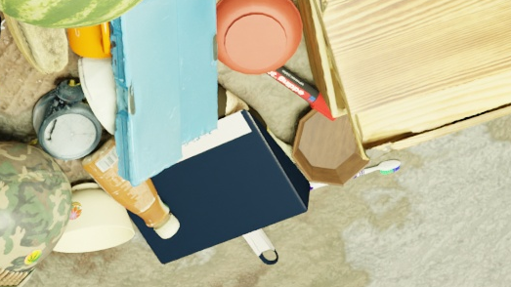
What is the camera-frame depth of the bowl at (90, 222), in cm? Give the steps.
Edges: (63, 233), (137, 233)
Actual span across the line of sight ≈ 10.2 cm
Apparent span = 137 − 63 = 74 px
Focal length ≈ 900 px
Depth = focal length × actual span / apparent span = 900 × 10.2 / 74 = 124.1 cm
